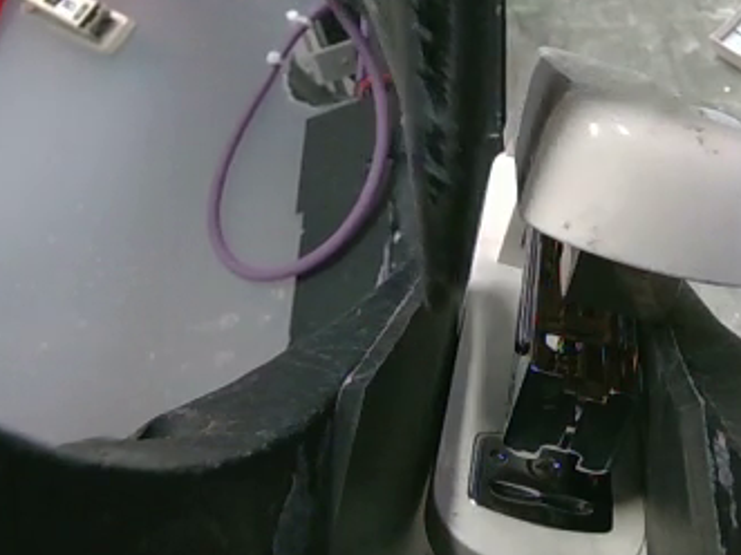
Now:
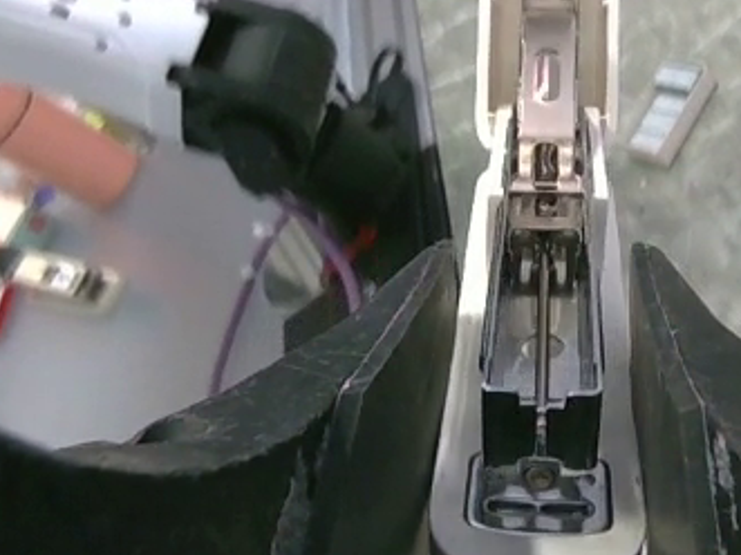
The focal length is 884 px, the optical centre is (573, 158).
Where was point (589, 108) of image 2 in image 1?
moved
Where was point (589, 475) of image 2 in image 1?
moved
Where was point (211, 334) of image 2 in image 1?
[224, 109]
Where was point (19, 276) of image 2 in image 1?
out of view
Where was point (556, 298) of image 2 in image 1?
moved
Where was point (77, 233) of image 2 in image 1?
out of view
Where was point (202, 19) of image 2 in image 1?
out of view
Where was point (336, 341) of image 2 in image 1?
on the gripper
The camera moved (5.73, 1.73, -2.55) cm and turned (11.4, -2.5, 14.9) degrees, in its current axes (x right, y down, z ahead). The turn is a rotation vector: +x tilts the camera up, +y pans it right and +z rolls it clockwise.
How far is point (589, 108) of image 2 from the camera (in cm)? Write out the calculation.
Same point in image 1: it moved, so can't triangulate
Depth by eye: about 17.5 cm
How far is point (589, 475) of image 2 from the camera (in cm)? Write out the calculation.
Same point in image 1: it moved, so can't triangulate
Depth by eye: about 13.0 cm
